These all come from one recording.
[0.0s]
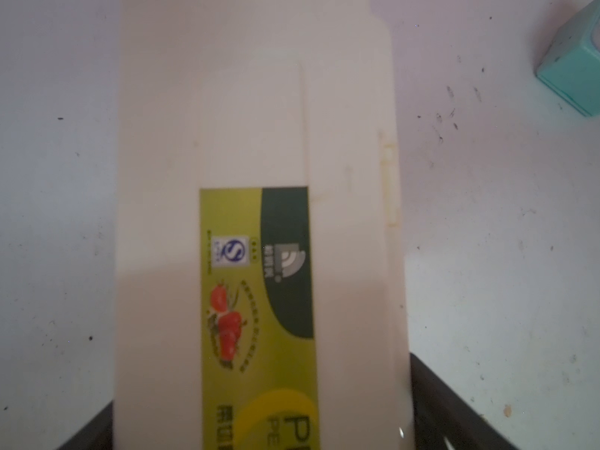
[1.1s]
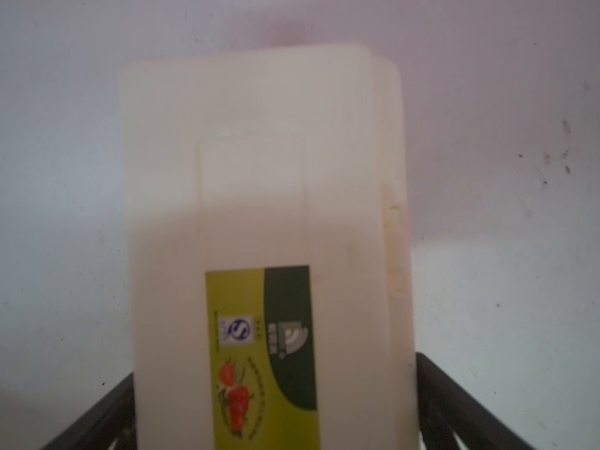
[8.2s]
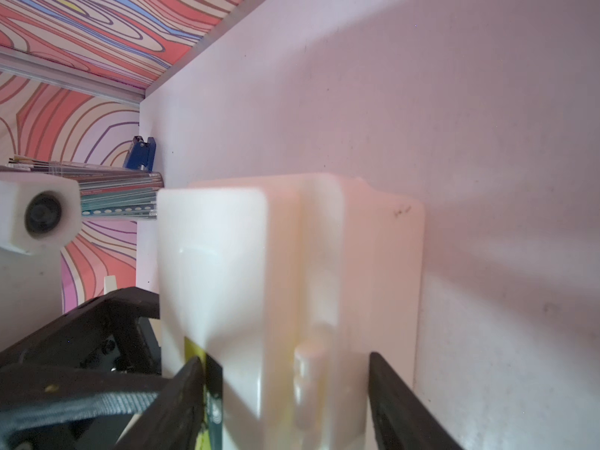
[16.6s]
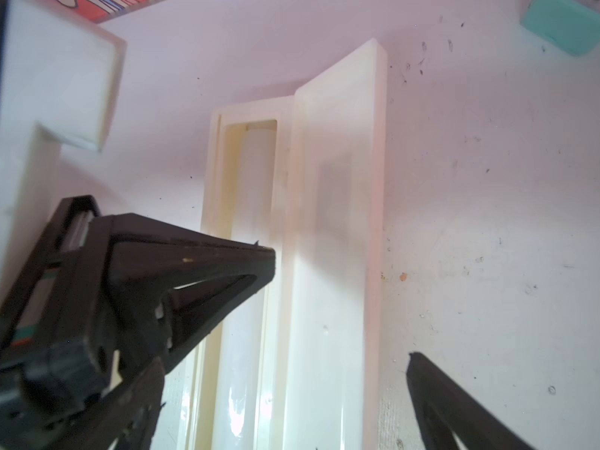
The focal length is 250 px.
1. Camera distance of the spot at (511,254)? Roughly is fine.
23 cm
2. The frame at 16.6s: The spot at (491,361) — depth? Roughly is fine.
23 cm
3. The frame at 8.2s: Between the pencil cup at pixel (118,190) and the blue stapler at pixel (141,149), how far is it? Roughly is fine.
11 cm
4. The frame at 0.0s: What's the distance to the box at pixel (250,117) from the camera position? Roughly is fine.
7 cm
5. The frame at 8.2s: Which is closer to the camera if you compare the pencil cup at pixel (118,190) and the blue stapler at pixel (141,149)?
The pencil cup
